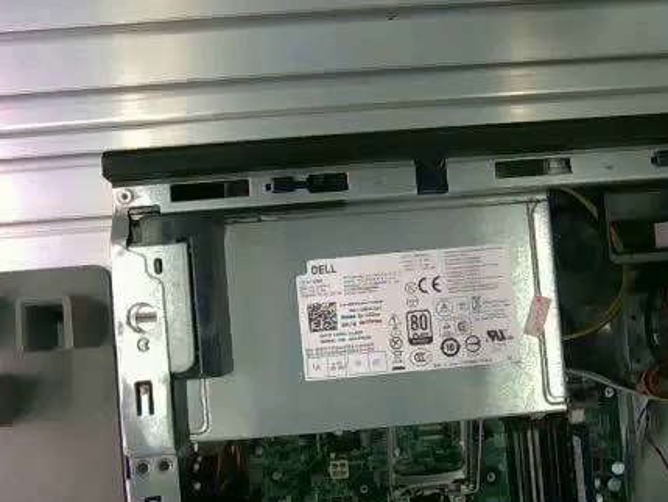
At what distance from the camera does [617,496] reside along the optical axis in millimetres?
351

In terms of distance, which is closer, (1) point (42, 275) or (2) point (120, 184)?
(2) point (120, 184)

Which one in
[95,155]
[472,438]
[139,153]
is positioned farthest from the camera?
[95,155]

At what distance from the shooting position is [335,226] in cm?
22.2

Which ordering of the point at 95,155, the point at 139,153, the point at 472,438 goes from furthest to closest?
the point at 95,155 → the point at 472,438 → the point at 139,153

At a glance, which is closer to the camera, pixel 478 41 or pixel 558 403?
pixel 558 403

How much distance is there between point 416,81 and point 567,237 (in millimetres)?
134

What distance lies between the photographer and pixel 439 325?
221 mm

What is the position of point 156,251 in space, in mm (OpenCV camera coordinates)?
(-59, 0, 205)

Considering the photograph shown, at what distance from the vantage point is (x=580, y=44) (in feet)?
1.342

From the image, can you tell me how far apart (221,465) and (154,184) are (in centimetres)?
14.1

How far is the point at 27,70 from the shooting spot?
0.385 m

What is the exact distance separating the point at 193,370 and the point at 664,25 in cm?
37.9

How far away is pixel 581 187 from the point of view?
0.231 meters

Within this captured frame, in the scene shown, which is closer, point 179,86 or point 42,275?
point 42,275

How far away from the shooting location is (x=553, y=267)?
226 millimetres

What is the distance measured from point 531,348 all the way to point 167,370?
12.8 centimetres

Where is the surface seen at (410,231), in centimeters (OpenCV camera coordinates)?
(2.7, -0.7, 22.4)

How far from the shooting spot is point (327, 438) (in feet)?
1.141

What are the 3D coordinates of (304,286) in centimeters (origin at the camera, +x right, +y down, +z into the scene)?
(-1.1, 1.3, 21.9)

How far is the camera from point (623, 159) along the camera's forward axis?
0.223 metres

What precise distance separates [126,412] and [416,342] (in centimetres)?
10.2

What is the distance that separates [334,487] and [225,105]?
24.0 centimetres
